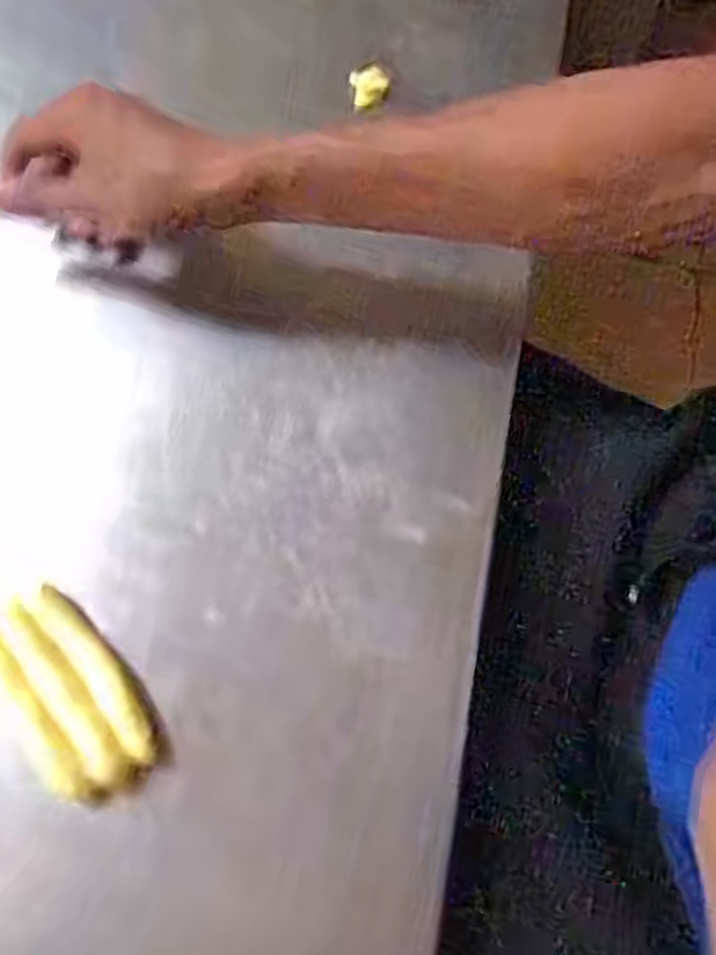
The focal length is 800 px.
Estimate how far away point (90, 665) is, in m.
0.376
